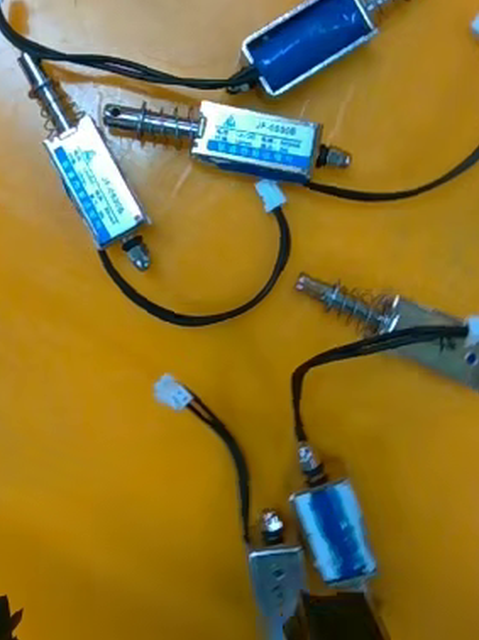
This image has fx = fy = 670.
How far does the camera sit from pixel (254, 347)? Around 7.2 in
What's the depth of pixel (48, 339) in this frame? Around 7.0 in
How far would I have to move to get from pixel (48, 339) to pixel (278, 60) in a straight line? Around 3.7 in
